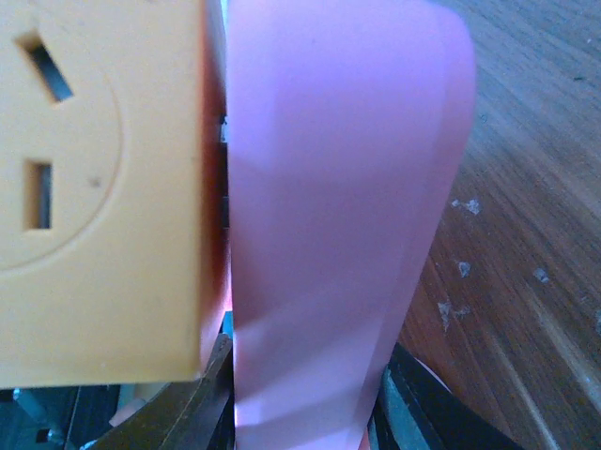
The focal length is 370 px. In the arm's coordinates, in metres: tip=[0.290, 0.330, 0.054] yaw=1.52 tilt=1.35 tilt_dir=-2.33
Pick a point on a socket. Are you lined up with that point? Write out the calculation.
Socket: pixel (111, 93)
Going straight down, the gripper lands at: (453, 345)
Error right in the picture ≈ 0.054 m (measured parallel to the ground, though from here the point appears left of the landing spot)
Error up in the picture ≈ 0.035 m
Picture right, in the arm's axes = (cos(yaw), sin(yaw)) = (cos(1.52), sin(1.52)) = (0.051, 0.999)
Picture up, in the arm's axes = (-sin(yaw), cos(yaw)) = (-0.999, 0.051)
Move = error right × picture right + error up × picture up = 0.054 × (0.051, 0.999) + 0.035 × (-0.999, 0.051) = (-0.032, 0.056) m
Goal = tip + move = (0.290, 0.330) + (-0.032, 0.056) = (0.258, 0.386) m
Distance to move = √((-0.032)² + 0.056²) = 0.064 m
Lined up (within 0.02 m)? 0.064 ≥ 0.02, so no
